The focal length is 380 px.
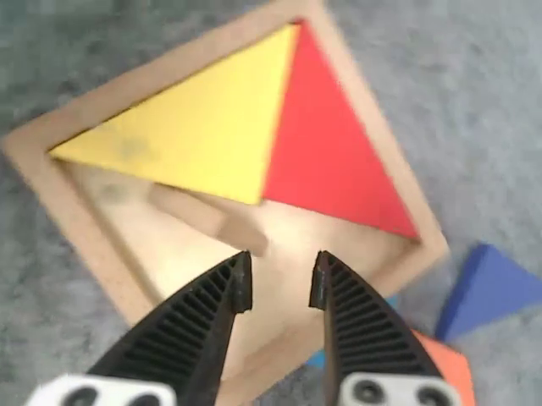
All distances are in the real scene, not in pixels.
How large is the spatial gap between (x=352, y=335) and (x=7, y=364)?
119 millimetres

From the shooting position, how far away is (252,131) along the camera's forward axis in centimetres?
13.9

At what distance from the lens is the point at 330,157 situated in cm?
14.8

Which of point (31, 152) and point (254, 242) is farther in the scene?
point (254, 242)

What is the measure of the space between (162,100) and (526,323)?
200mm

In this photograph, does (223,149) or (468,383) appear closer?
(223,149)

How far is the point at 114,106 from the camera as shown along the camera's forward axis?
0.422ft

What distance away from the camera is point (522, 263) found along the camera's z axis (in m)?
0.190

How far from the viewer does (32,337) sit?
5.15 inches

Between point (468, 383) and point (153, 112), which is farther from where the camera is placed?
point (468, 383)

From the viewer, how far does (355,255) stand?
159mm

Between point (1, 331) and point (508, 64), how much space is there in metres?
0.238

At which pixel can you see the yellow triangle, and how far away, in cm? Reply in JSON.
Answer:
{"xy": [196, 127], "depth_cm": 13.4}

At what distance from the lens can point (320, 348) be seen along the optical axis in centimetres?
14.8

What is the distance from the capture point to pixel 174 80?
5.27 inches

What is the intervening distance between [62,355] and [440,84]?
18.7cm

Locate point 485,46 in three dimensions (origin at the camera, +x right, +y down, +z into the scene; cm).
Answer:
(9.7, -7.4, 17.9)

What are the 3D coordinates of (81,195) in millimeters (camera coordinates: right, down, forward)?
(-66, -3, 128)

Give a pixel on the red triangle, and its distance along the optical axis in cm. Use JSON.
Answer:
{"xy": [326, 161], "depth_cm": 14.8}
